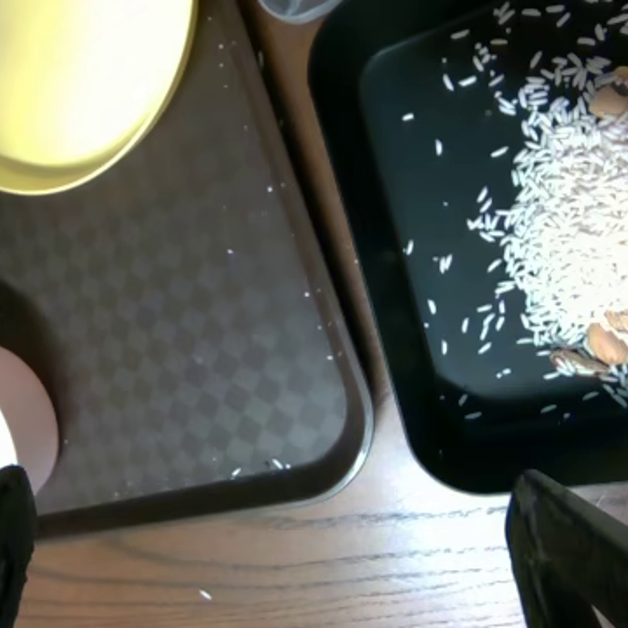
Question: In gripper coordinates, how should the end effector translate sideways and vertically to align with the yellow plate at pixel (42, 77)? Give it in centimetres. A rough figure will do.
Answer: 12 centimetres to the left, then 6 centimetres up

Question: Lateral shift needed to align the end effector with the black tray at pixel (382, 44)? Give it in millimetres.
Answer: 47 millimetres to the right

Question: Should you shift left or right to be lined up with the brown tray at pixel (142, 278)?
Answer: left

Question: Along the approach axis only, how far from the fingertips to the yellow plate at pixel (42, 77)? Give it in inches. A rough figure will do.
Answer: 10 inches

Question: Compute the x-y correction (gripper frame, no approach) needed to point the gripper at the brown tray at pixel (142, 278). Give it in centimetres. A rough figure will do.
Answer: 6 centimetres to the left, then 3 centimetres down

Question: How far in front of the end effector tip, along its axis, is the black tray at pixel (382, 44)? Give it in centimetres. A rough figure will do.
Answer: 18 centimetres

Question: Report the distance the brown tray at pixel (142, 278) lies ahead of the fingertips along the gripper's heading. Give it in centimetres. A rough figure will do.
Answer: 20 centimetres

